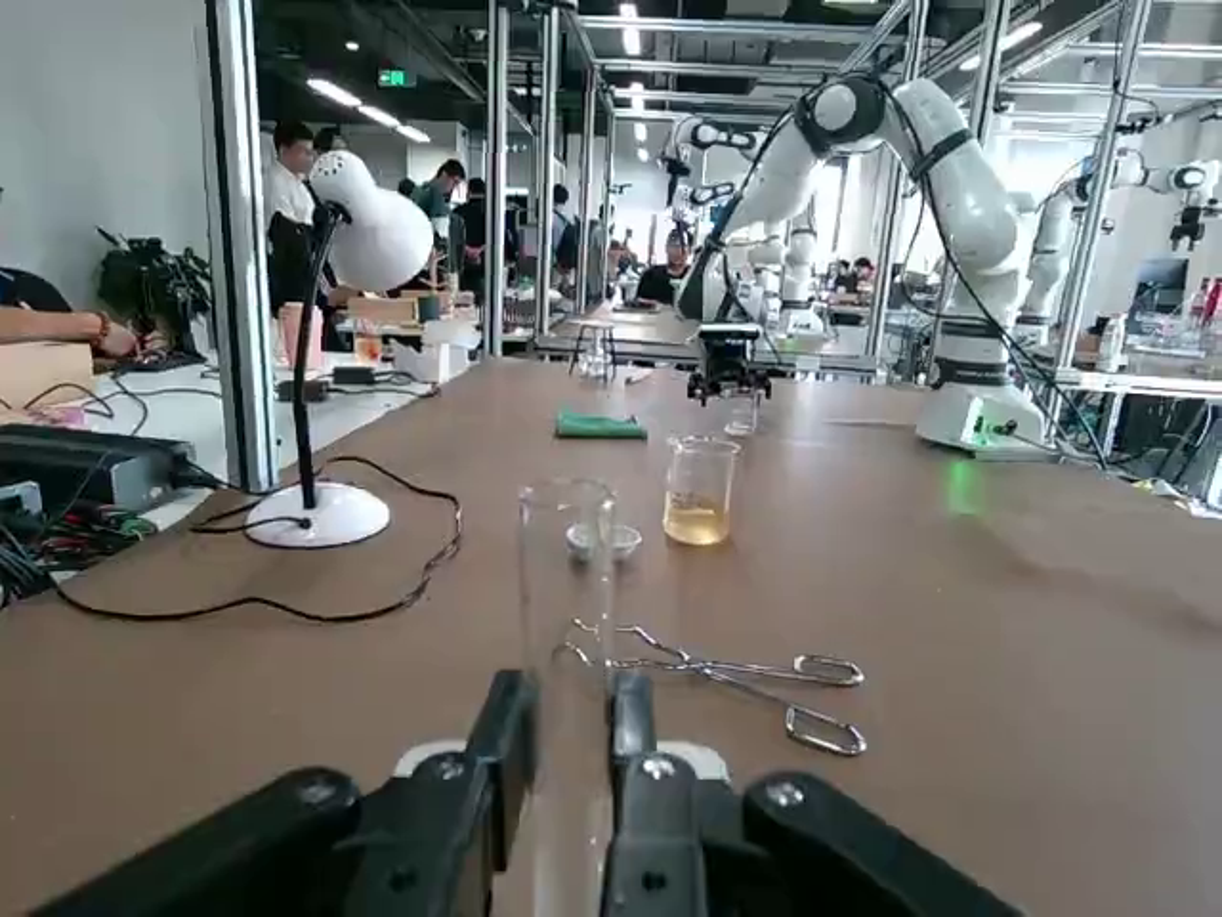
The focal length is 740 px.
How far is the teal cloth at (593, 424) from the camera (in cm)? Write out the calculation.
Real size ~ 14.3 cm
Edge pixels: (556, 422), (643, 428)
Apparent size = sqrt((643 - 556)**2 + (428 - 422)**2) = 87 px
Distance from the camera = focal length * real size / apparent size = 740 * 14.3 / 87 = 121.6 cm
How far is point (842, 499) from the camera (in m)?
0.942
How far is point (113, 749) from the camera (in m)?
0.408
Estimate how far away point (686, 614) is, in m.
0.609
